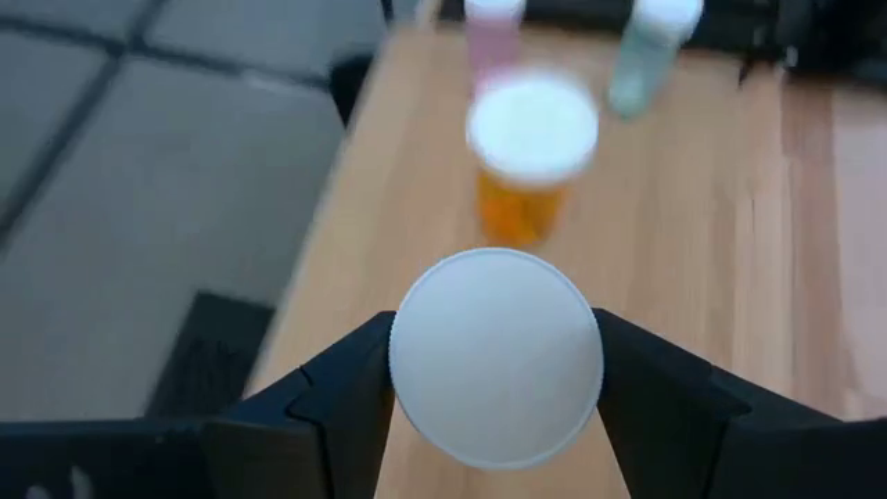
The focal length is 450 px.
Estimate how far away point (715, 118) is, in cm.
22.7
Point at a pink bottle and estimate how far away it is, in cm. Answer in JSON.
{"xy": [492, 33], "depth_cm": 19.6}
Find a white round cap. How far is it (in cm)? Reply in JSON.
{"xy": [496, 355], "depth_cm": 9.2}
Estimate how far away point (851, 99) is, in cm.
40.0
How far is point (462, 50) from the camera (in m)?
0.248
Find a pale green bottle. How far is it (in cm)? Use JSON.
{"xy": [646, 50], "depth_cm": 19.8}
